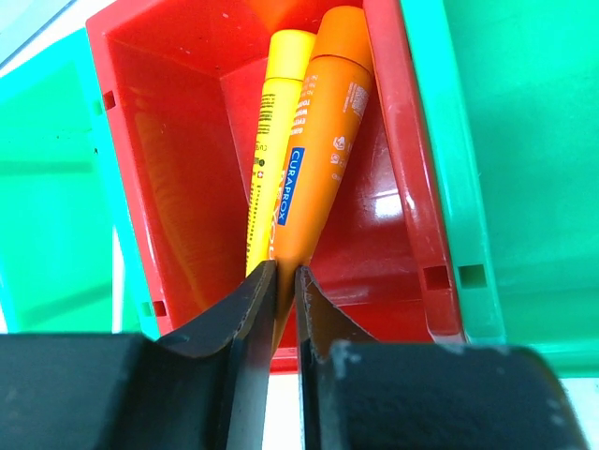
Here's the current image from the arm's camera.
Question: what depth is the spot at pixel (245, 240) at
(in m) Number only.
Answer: 0.206

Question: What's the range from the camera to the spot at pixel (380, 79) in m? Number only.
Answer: 0.111

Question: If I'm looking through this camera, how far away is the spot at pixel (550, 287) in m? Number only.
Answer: 0.159

